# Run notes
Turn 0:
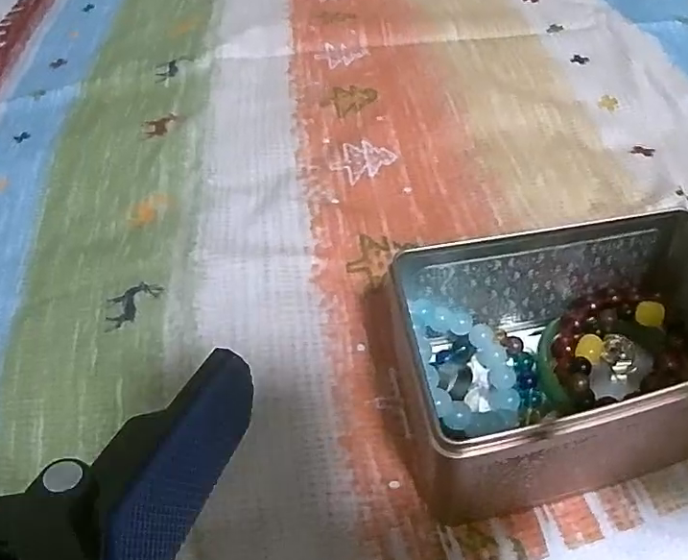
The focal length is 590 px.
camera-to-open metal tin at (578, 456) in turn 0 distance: 19.2 cm.
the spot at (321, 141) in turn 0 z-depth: 38.5 cm.
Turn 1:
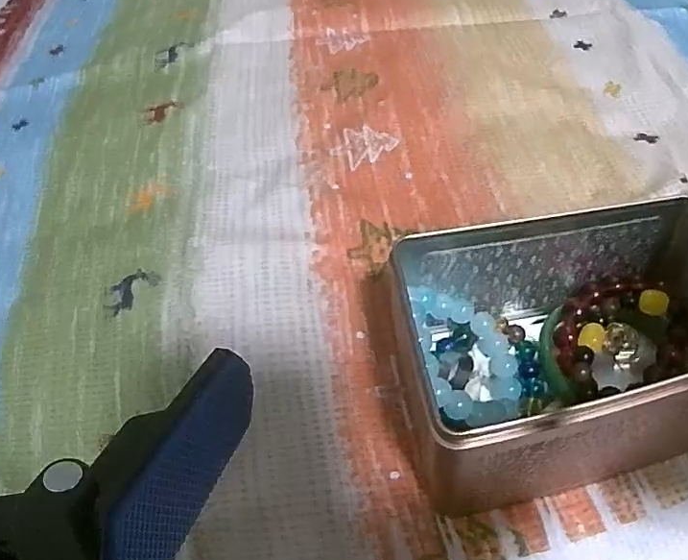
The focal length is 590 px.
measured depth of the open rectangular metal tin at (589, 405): 17.2 cm.
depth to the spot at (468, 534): 21.6 cm.
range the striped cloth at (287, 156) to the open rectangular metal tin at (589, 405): 25.1 cm.
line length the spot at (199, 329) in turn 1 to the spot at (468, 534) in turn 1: 15.7 cm.
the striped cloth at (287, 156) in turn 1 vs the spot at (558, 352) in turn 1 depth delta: 11.3 cm.
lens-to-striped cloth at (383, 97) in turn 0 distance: 41.2 cm.
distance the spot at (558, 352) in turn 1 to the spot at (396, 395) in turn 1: 7.5 cm.
